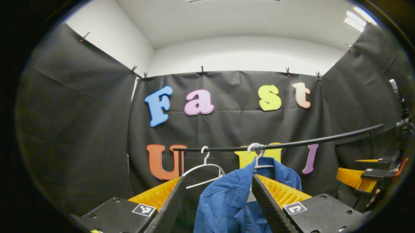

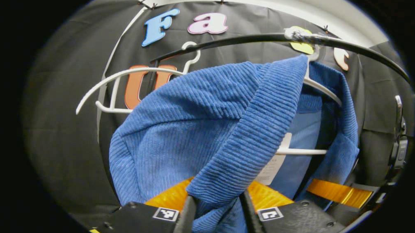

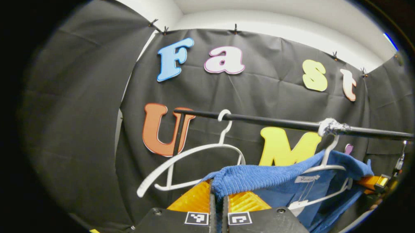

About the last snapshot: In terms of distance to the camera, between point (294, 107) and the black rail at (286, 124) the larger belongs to point (294, 107).
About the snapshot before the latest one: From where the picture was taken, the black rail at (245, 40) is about 16.0 centimetres away.
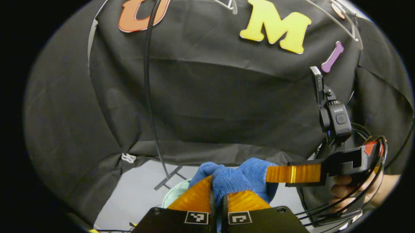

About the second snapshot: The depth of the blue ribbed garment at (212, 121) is 10.6 centimetres.
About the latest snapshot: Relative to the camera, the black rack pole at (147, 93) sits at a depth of 43.4 centimetres.
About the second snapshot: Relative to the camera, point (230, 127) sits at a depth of 10.2 centimetres.
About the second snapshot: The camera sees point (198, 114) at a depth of 10.6 centimetres.
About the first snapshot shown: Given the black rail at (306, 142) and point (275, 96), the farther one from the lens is point (275, 96).
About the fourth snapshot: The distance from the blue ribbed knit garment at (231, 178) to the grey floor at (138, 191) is 102.1 centimetres.
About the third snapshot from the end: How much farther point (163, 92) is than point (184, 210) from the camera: 4.5 centimetres.
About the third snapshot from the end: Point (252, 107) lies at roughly 8.9 centimetres from the camera.
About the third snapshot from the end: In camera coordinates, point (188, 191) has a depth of 9.3 centimetres.
